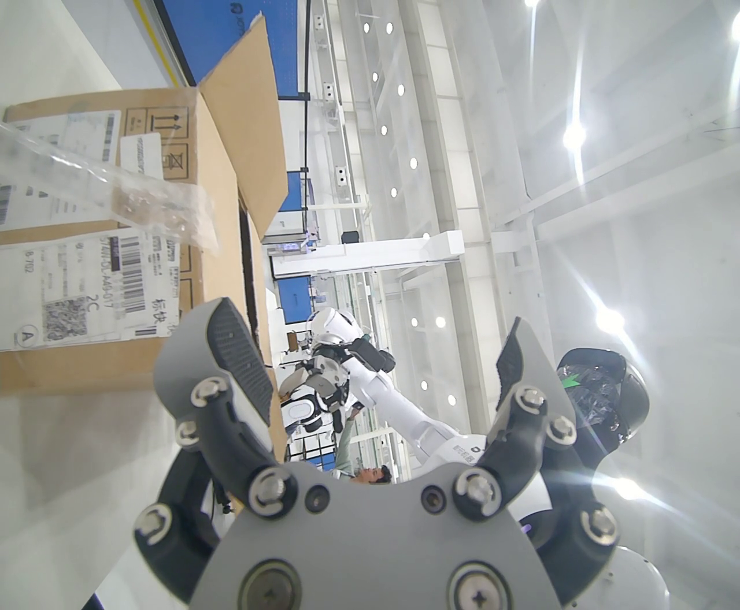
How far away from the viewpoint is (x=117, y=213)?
0.197m

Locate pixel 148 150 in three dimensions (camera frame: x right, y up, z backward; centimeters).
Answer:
(-18.5, 12.4, -21.0)

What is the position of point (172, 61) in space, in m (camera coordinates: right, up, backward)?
(-1.683, 1.988, -2.073)

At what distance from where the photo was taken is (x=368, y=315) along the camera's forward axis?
8887mm

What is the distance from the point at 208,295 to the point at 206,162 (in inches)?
4.99

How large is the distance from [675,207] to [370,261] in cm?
614.0

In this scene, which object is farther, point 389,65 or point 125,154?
point 389,65

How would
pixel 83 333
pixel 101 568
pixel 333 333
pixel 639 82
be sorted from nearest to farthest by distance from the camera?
1. pixel 83 333
2. pixel 101 568
3. pixel 333 333
4. pixel 639 82

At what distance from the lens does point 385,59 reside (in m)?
7.603

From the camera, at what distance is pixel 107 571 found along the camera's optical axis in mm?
237

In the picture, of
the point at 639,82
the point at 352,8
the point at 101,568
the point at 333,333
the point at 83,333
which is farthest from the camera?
the point at 352,8

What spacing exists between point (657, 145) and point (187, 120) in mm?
5449

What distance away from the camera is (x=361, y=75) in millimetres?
8034

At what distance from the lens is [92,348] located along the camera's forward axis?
0.184 m

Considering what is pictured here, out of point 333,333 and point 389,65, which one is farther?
point 389,65

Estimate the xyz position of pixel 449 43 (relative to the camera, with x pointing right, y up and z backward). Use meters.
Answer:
(1.874, 6.936, -6.913)

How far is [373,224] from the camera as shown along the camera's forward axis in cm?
869.1

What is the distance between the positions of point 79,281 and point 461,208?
8.121m

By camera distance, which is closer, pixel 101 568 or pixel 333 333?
pixel 101 568

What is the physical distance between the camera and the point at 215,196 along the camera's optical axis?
0.855 ft

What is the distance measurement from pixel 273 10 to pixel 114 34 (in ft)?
3.518

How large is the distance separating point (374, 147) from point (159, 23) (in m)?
7.408

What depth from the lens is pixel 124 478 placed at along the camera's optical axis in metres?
0.294
